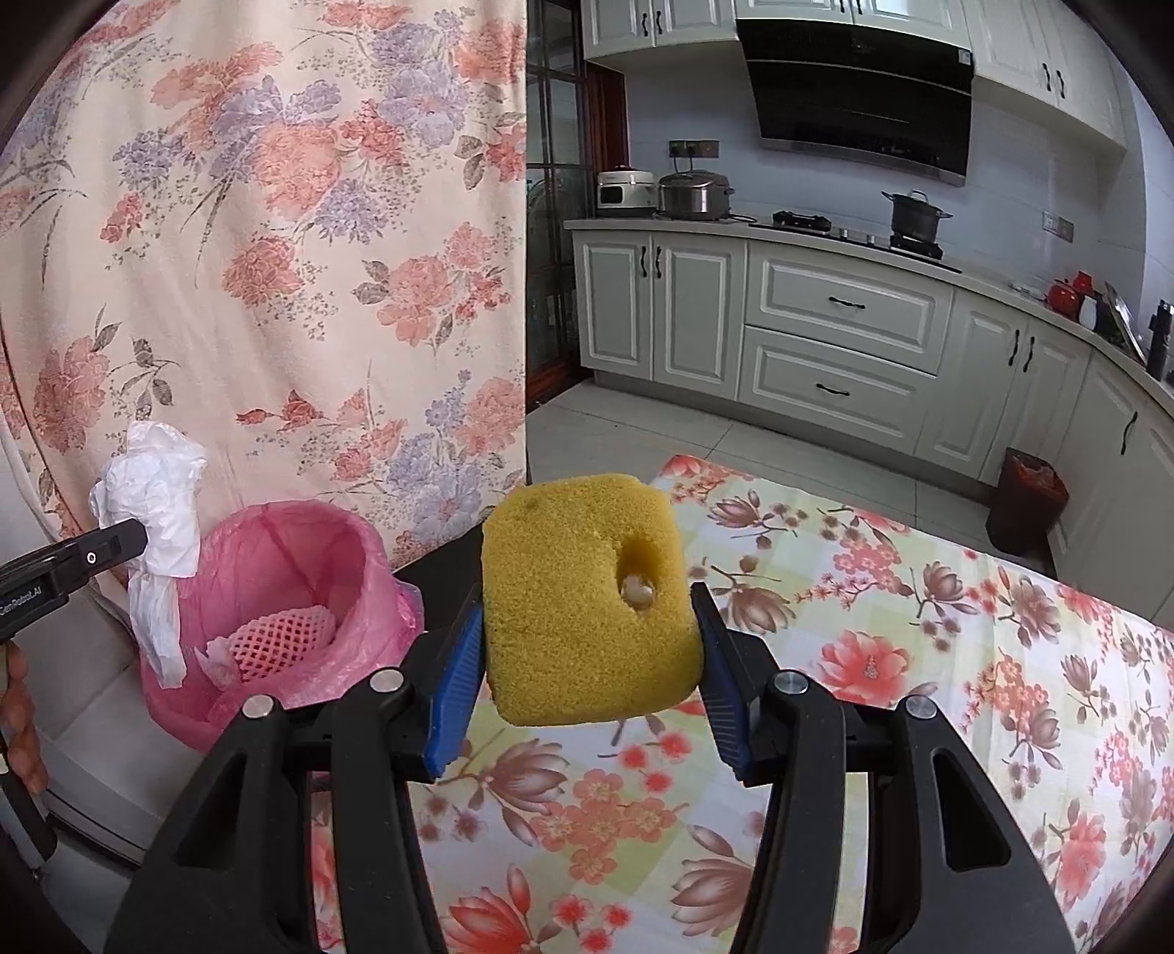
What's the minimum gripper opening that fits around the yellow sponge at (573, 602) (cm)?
Approximately 5.0 centimetres.
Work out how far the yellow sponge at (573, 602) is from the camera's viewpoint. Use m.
0.105 metres, roughly.
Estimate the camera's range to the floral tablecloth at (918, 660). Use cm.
That's 26.2 centimetres.
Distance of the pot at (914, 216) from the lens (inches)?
The depth is 42.8 inches.
